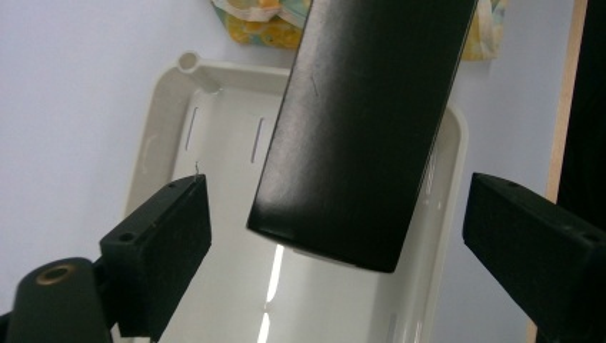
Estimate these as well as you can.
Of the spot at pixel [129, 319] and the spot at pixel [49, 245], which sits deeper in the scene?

The spot at pixel [49, 245].

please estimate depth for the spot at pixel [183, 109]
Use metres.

Roughly 0.24 m.

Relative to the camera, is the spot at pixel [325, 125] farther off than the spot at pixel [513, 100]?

No.

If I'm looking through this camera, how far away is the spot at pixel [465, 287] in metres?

Roughly 0.21 m.

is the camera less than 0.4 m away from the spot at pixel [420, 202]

Yes.

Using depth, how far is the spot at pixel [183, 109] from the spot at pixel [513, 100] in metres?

Roughly 0.24 m.

